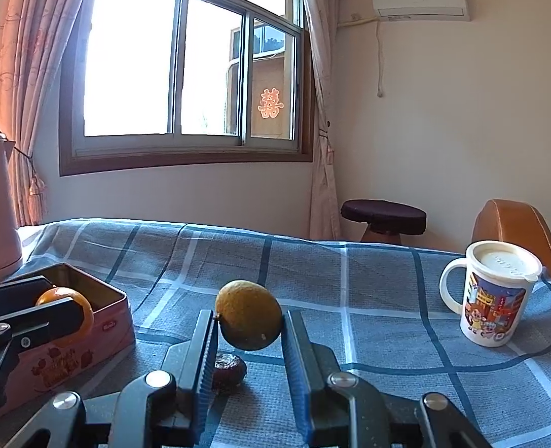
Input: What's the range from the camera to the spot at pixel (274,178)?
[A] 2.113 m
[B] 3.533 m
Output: A
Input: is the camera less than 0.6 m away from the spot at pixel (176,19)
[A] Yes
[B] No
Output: B
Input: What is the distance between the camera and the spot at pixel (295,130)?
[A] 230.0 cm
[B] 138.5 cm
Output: A
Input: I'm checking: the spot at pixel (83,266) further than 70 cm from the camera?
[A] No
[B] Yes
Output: A
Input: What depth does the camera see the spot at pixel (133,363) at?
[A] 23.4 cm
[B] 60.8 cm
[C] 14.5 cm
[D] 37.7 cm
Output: A
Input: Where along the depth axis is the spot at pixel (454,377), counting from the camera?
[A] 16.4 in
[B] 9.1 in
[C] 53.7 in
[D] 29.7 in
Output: B
